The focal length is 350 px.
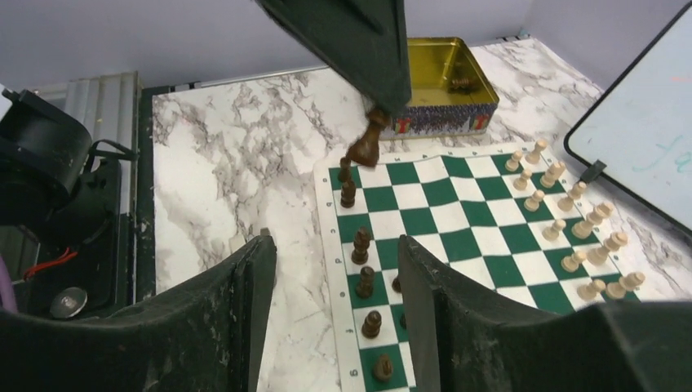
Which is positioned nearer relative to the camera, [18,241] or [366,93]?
[366,93]

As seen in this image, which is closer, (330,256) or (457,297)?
(457,297)

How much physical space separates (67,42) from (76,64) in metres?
0.034

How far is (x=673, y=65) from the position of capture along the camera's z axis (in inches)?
15.61

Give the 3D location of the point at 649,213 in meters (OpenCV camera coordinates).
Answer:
(0.373, 0.019, 0.434)

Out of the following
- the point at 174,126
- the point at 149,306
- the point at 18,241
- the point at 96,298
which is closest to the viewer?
the point at 149,306

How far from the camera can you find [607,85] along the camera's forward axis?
0.599m

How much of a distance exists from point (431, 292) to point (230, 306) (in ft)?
0.172

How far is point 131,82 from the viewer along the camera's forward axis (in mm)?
544

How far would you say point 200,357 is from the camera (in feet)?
0.246

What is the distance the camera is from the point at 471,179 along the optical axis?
0.453m

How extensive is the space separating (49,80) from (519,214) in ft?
2.269

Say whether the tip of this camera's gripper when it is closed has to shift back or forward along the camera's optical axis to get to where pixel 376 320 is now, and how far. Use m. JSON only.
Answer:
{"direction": "forward", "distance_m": 0.154}

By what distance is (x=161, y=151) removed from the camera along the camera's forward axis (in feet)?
1.514

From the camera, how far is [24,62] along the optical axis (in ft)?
1.640

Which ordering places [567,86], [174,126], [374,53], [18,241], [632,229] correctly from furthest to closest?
[567,86]
[174,126]
[632,229]
[18,241]
[374,53]

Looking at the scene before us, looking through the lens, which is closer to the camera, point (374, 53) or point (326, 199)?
point (374, 53)

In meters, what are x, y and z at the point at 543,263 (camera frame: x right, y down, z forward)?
(0.213, 0.071, 0.382)

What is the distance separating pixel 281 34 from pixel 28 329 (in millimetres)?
617

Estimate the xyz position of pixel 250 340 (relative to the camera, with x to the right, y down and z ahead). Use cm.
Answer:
(-3.0, 4.4, 11.0)

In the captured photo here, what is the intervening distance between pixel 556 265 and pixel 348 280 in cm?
22.7

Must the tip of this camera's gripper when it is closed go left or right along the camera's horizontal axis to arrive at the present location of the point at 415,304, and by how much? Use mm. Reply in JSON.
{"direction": "right", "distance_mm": 26}

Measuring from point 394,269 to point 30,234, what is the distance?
0.367 m

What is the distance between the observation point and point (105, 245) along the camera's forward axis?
0.367 metres

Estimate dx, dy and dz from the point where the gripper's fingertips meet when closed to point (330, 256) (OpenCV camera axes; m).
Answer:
(-0.013, 0.043, 0.227)

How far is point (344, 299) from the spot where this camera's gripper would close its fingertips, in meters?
0.216

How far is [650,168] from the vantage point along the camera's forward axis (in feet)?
1.343
